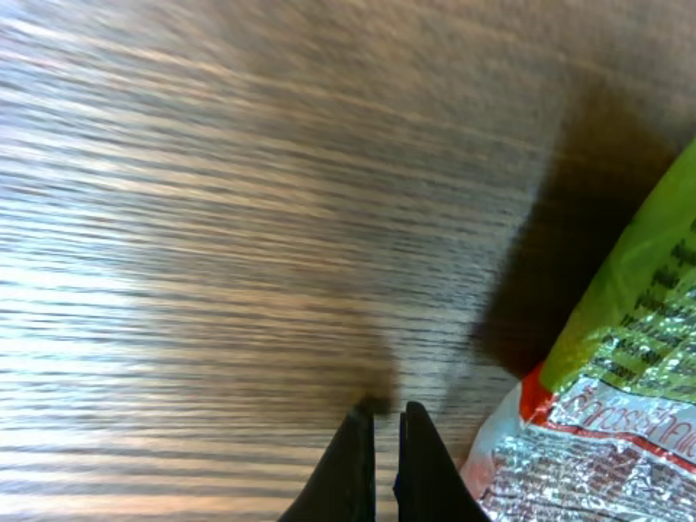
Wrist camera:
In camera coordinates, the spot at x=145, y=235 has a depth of 7.8 centimetres.
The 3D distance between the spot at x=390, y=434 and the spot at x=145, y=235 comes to 6.5 centimetres.
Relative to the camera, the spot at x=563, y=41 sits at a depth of 7.5 centimetres.
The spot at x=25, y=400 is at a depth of 8.7 centimetres.
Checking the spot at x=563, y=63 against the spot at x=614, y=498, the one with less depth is the spot at x=563, y=63.
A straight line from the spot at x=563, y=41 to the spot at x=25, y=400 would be 11.1 centimetres long.
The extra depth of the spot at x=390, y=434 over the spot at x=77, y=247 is 2.7 centimetres.
